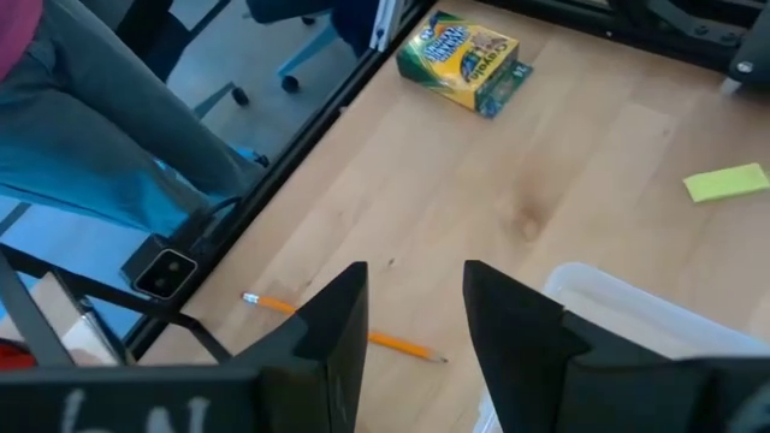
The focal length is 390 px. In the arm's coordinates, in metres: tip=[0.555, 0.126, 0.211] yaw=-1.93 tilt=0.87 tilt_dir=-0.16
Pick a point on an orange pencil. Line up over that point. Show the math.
Orange pencil: pixel (380, 338)
Spot straight below the gripper: (461, 367)
Gap right in the picture ≈ -0.063 m
Gap up in the picture ≈ 0.022 m
Picture right, in the arm's axes = (cos(yaw), sin(yaw)) = (cos(-1.93), sin(-1.93)) = (-0.352, -0.936)
Picture up, in the arm's axes = (-sin(yaw), cos(yaw)) = (0.936, -0.352)
Move = gap right · picture right + gap up · picture up = -0.063 · (-0.352, -0.936) + 0.022 · (0.936, -0.352) = (0.043, 0.051) m
Target = tip + move = (0.555, 0.126) + (0.043, 0.051) = (0.598, 0.177) m
Distance to move = √(0.043² + 0.051²) = 0.067 m
Lined up already (within 0.02 m)? 0.067 ≥ 0.02, so no
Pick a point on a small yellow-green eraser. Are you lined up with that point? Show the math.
Small yellow-green eraser: pixel (734, 181)
Spot straight below the gripper: (461, 367)
Gap right in the picture ≈ 0.219 m
Gap up in the picture ≈ 0.127 m
Picture right, in the arm's axes = (cos(yaw), sin(yaw)) = (cos(-1.93), sin(-1.93)) = (-0.352, -0.936)
Picture up, in the arm's axes = (-sin(yaw), cos(yaw)) = (0.936, -0.352)
Move = gap right · picture right + gap up · picture up = 0.219 · (-0.352, -0.936) + 0.127 · (0.936, -0.352) = (0.042, -0.250) m
Target = tip + move = (0.555, 0.126) + (0.042, -0.250) = (0.597, -0.124) m
Distance to move = √(0.042² + (-0.250)²) = 0.254 m
Lined up (within 0.02 m)? 0.254 ≥ 0.02, so no
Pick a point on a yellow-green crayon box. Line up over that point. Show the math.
Yellow-green crayon box: pixel (458, 59)
Spot straight below the gripper: (461, 367)
Gap right in the picture ≈ 0.023 m
Gap up in the picture ≈ 0.271 m
Picture right, in the arm's axes = (cos(yaw), sin(yaw)) = (cos(-1.93), sin(-1.93)) = (-0.352, -0.936)
Picture up, in the arm's axes = (-sin(yaw), cos(yaw)) = (0.936, -0.352)
Move = gap right · picture right + gap up · picture up = 0.023 · (-0.352, -0.936) + 0.271 · (0.936, -0.352) = (0.246, -0.117) m
Target = tip + move = (0.555, 0.126) + (0.246, -0.117) = (0.801, 0.009) m
Distance to move = √(0.246² + (-0.117)²) = 0.272 m
Lined up already (within 0.02 m)? 0.272 ≥ 0.02, so no
